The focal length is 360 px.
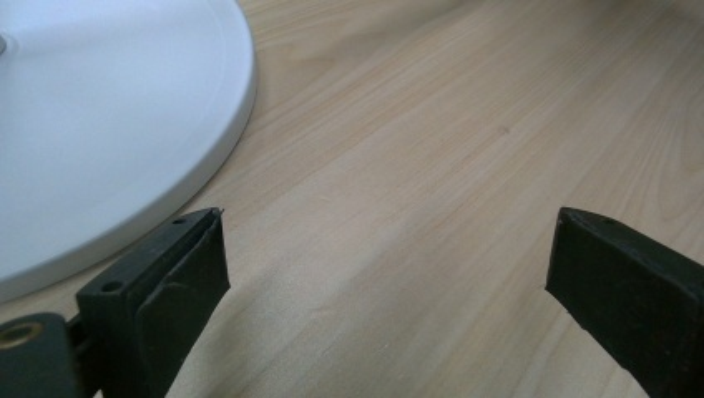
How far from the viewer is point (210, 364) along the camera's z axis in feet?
0.346

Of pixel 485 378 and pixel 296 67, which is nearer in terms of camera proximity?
pixel 485 378

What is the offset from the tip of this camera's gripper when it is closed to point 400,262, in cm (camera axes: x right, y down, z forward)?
(0.8, 1.7, 1.9)

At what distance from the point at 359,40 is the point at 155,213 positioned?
0.451 ft

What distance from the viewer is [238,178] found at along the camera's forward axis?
139 millimetres

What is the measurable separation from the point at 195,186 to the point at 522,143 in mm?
148

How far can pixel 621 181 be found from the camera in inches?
6.71

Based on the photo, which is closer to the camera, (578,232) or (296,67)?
(578,232)

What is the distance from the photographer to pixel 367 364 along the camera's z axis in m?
0.112

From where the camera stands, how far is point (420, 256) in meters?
0.134

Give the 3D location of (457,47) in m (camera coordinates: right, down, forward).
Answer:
(0.062, -0.087, 0.206)

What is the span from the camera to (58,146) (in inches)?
4.87

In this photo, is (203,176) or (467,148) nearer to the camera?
(203,176)

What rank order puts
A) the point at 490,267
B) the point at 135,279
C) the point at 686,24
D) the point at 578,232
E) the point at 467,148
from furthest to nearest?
1. the point at 686,24
2. the point at 467,148
3. the point at 490,267
4. the point at 578,232
5. the point at 135,279

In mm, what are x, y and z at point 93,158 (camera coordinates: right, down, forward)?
(-89, -14, 123)

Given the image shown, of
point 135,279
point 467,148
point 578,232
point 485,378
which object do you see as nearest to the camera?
point 135,279

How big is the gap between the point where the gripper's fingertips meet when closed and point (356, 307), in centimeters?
3.2

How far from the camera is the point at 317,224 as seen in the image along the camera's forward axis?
0.134 metres

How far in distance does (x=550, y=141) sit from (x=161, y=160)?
6.84 inches

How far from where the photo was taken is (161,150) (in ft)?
0.421

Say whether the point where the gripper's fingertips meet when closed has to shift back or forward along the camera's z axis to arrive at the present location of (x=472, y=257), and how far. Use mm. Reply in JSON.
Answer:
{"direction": "forward", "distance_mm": 24}

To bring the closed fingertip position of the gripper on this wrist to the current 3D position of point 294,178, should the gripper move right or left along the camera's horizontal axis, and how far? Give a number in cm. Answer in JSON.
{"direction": "left", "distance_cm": 3.3}

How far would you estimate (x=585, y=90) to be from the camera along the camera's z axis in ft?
0.671

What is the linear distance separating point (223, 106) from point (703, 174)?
23.4cm

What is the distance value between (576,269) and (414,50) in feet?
0.502

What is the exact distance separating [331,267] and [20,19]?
167mm

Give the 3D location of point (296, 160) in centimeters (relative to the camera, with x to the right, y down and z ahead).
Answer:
(-2.2, -1.6, 14.8)
